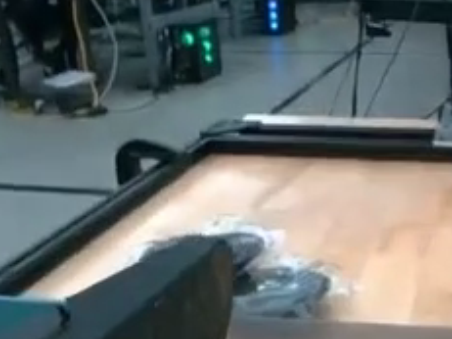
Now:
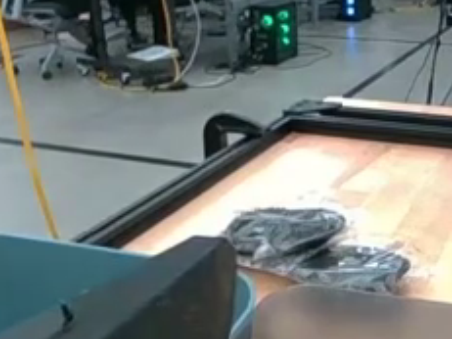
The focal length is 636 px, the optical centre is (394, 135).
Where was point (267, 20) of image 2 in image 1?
[187, 38]
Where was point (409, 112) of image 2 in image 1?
[330, 126]
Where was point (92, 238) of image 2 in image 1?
out of view
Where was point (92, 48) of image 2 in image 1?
[0, 76]
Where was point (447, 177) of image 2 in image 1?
[369, 189]
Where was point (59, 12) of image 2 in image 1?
out of view
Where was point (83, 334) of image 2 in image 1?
on the gripper
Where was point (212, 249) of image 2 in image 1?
on the gripper
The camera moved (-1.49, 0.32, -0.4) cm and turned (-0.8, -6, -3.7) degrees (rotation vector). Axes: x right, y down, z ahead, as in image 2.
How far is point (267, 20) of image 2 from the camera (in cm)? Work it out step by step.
Match in image 1: (187, 38)
Lens distortion: small
With the camera's turn undone = (187, 38) rotated by (0.8, 6, 3.7) degrees = (265, 21)
Parallax in x = 265 - 267 = -2 px, too small to triangulate
Estimated depth ≈ 487.0 cm
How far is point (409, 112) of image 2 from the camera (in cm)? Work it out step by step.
Match in image 1: (330, 126)
Lens distortion: small
With the camera's turn undone = (330, 126) rotated by (0.8, 6, 3.7) degrees = (398, 115)
Parallax in x = 398 - 409 = -11 px
Pixels from centre = 398 - 394 = 4 px
Depth = (focal length × move right - pixels from centre × move ahead) / parallax = (636 × (-1.49) - 4 × (-0.4)) / (-11) = (-947.64 - (-1.6)) / (-11) = -946.04 / (-11) = 86.0 cm
